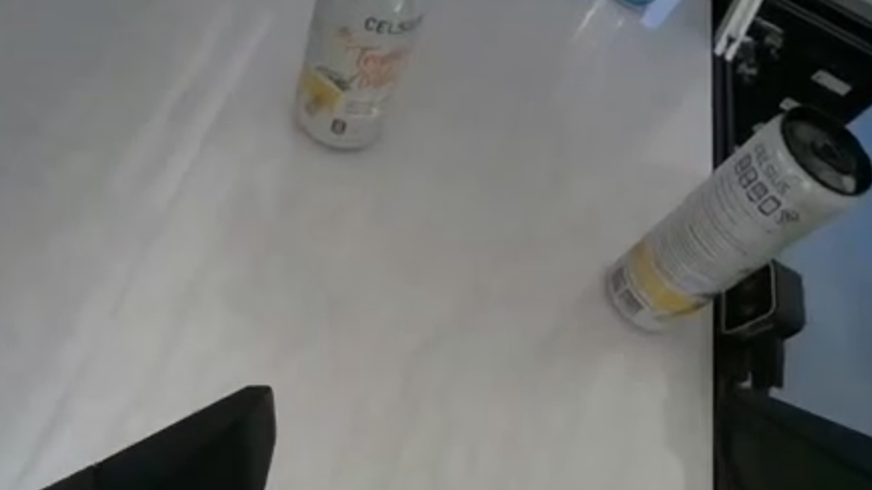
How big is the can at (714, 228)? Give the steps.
Actual size ≈ 15.9 cm
Edge pixels: (610, 299), (852, 135)
Apparent size = √((852 − 610)² + (299 − 135)²) = 292 px
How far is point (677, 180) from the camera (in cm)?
51.2
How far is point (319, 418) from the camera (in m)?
0.331
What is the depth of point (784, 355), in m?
0.436
